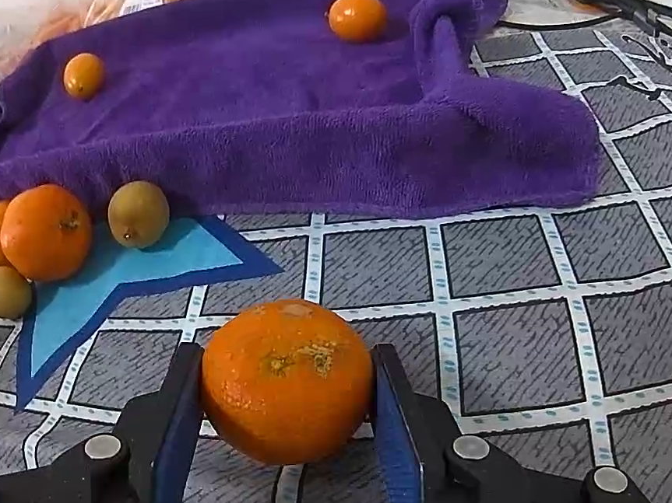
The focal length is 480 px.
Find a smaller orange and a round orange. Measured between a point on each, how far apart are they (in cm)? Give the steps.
Smaller orange: pixel (84, 71), depth ≈ 30.9 cm
Round orange: pixel (283, 373), depth ≈ 9.7 cm
Offset across the image ≈ 20.5 cm
Depth offset = 30.9 - 9.7 = 21.2 cm
Total distance = √(offset across the image² + depth offset²) = √(20.5² + 21.2²) = 29.5 cm
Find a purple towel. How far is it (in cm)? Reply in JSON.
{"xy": [231, 99], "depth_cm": 25.8}
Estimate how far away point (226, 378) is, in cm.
9.9
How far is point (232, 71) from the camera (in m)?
0.287
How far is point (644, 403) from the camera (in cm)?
10.0
